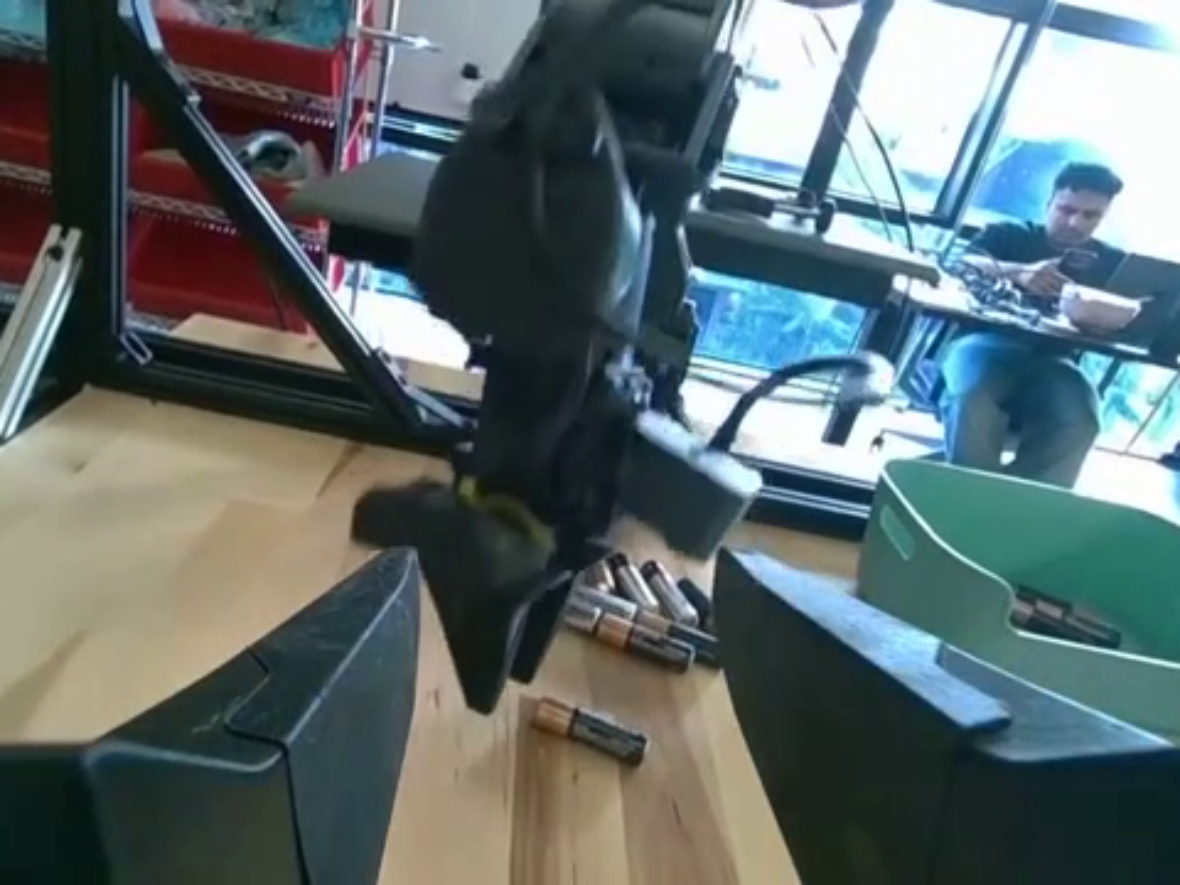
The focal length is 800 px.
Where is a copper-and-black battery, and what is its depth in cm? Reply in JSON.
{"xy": [588, 726], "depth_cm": 34.1}
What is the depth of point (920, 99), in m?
3.120
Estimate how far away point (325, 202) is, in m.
0.969
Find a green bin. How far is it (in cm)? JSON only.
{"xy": [974, 532], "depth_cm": 52.0}
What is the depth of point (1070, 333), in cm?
212.0
